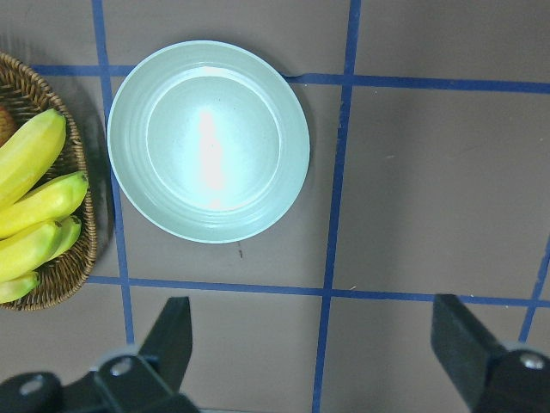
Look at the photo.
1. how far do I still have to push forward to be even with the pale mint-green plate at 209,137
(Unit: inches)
That'd be 10.2 in.
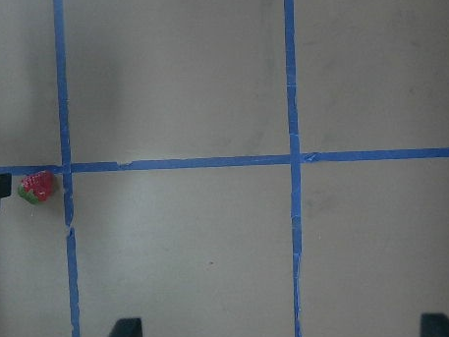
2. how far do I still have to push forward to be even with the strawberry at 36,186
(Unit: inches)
That'd be 11.8 in.
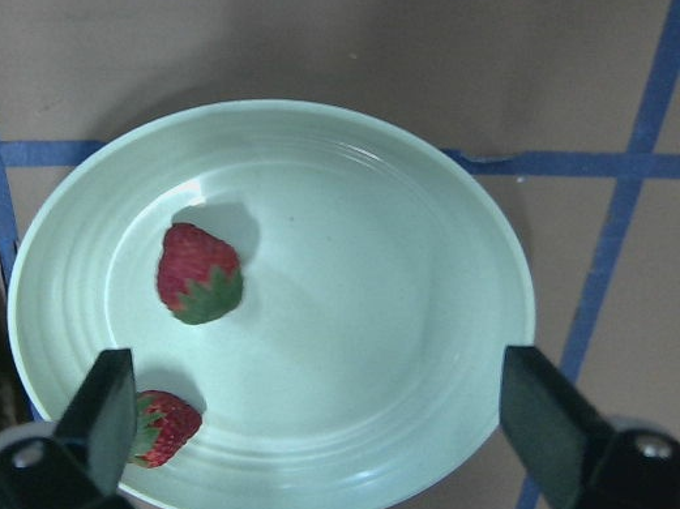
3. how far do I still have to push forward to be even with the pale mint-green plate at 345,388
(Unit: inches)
That'd be 3.7 in.
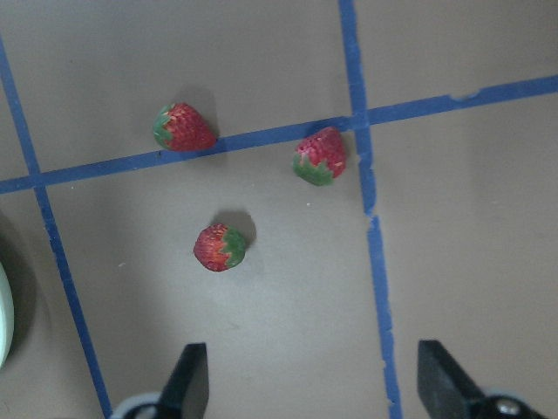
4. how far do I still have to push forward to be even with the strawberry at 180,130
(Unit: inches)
That'd be 3.7 in.
